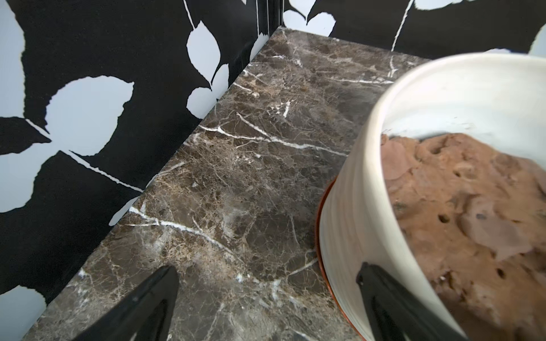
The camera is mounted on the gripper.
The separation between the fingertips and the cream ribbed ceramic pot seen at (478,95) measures 8.0 in.
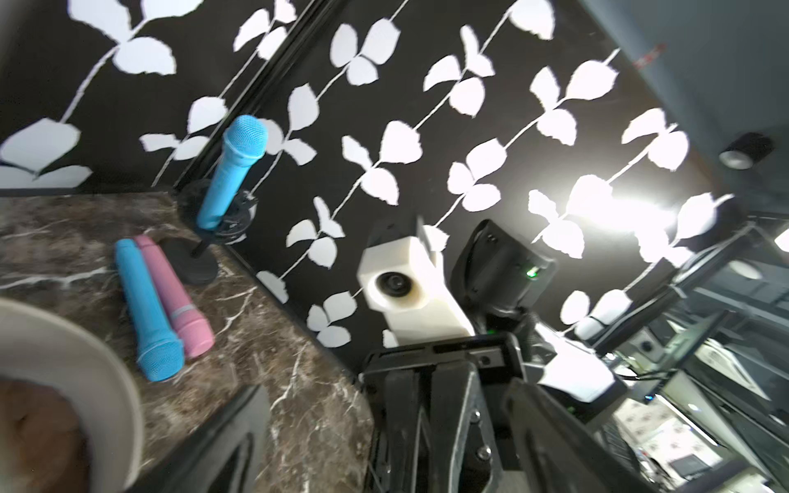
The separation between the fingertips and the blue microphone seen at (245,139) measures 14.1 in.
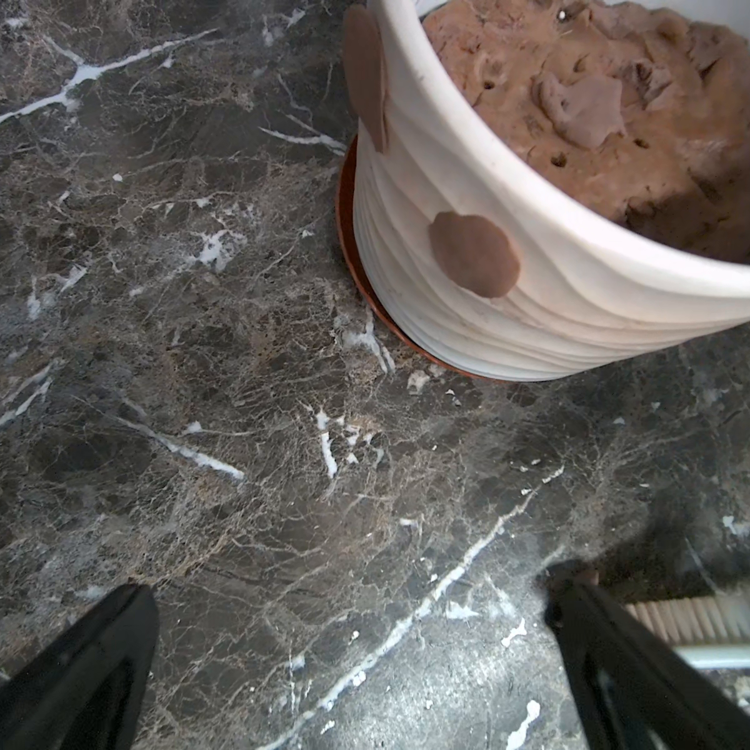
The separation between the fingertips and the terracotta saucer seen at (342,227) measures 8.6 in.
